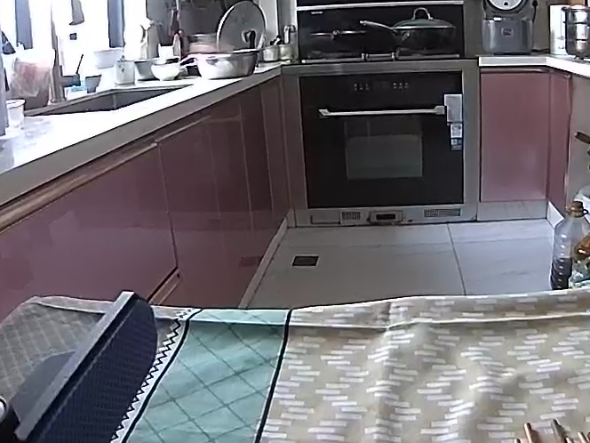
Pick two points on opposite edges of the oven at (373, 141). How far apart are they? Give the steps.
Physical size ≈ 88.7 cm
Endpoints: (290, 144), (477, 139)
Apparent size = √((477 - 290)² + (144 - 139)²) = 187 px
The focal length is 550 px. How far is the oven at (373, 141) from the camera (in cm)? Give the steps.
Distance from the camera = focal length × physical size / apparent size = 550 × 88.7 / 187 = 260.9 cm
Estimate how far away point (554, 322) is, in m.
0.409
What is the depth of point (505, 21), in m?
2.623
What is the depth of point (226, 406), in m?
0.324
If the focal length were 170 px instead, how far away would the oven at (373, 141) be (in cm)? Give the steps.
Distance from the camera = focal length × physical size / apparent size = 170 × 88.7 / 187 = 80.6 cm
